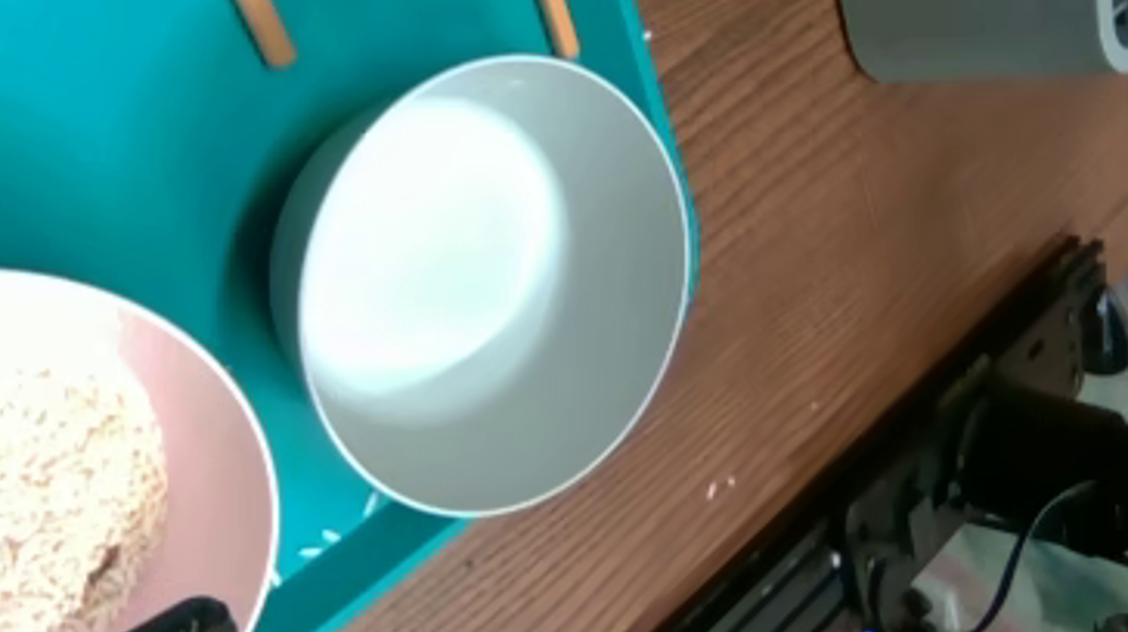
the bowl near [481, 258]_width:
11.6 centimeters
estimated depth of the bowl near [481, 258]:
30.4 centimeters
